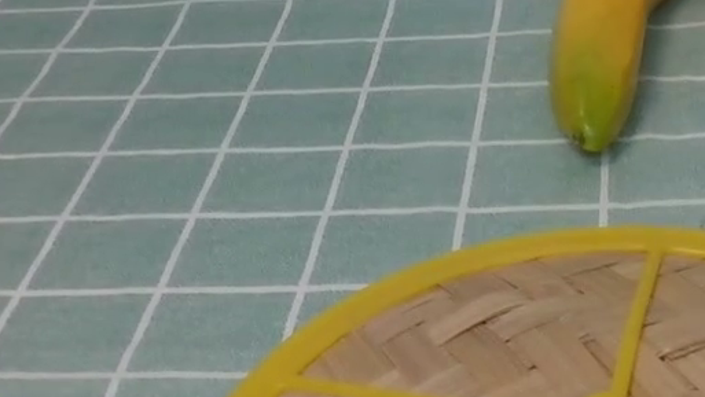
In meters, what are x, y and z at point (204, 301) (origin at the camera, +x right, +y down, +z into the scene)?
(-0.046, 0.032, 0.395)

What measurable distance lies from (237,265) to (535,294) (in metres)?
0.11

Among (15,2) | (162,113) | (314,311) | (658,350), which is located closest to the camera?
(658,350)

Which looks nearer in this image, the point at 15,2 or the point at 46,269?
the point at 46,269

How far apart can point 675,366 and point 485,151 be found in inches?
5.76

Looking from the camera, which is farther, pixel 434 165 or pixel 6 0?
pixel 6 0

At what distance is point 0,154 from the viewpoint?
49.1 centimetres

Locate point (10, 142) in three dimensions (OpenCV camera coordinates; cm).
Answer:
(-13.2, -2.2, 49.8)

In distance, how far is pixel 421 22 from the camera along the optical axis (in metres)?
0.53

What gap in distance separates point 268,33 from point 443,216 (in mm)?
163

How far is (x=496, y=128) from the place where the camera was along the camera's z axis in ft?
1.48

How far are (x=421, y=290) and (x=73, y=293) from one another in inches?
4.78

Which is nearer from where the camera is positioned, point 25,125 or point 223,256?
point 223,256

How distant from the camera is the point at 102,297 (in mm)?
405

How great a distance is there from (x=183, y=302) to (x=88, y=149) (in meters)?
0.11

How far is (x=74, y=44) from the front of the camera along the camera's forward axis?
1.835 feet

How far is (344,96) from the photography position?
19.14 inches

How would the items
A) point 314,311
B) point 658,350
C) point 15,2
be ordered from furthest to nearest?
1. point 15,2
2. point 314,311
3. point 658,350

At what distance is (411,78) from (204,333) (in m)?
0.15

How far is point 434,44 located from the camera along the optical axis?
0.51 metres

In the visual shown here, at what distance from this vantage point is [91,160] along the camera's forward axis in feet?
1.56

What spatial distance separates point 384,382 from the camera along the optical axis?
0.33 meters

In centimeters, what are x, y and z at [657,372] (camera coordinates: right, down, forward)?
(7.7, 4.5, 31.0)
